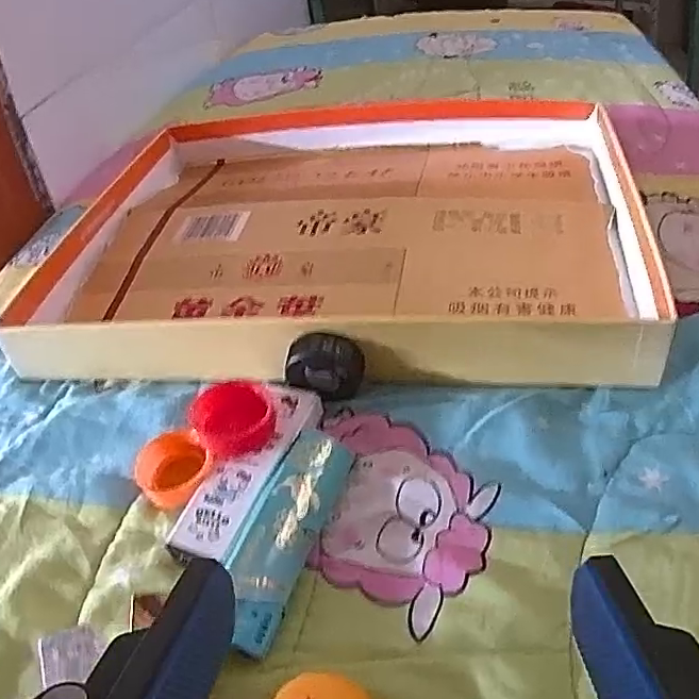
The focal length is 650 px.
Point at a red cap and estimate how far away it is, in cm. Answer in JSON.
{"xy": [232, 417], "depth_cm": 23.0}
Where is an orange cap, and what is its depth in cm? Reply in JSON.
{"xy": [171, 469], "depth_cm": 23.0}
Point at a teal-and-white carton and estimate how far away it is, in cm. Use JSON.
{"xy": [261, 518], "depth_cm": 19.9}
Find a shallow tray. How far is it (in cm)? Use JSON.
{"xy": [503, 352], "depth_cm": 23.9}
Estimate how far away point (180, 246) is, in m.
0.340
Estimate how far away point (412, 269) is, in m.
0.305
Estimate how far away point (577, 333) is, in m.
0.229
